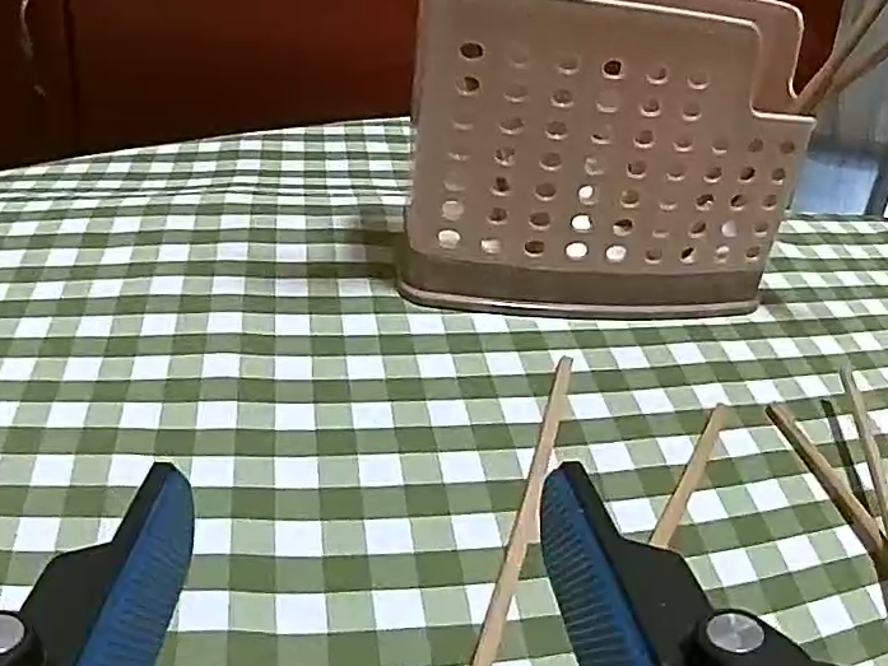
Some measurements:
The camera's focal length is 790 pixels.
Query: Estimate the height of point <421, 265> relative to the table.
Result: approx. 0.02 m
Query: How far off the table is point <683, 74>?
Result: approx. 0.12 m
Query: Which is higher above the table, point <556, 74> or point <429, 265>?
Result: point <556, 74>
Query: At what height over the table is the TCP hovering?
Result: approx. 0.10 m
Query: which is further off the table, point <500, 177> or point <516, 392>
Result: point <500, 177>
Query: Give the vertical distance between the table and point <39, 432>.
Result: approx. 0.00 m
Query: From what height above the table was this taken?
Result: approx. 0.20 m
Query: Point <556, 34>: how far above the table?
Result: approx. 0.13 m
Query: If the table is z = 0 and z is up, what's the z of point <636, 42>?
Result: approx. 0.13 m
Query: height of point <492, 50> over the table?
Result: approx. 0.12 m
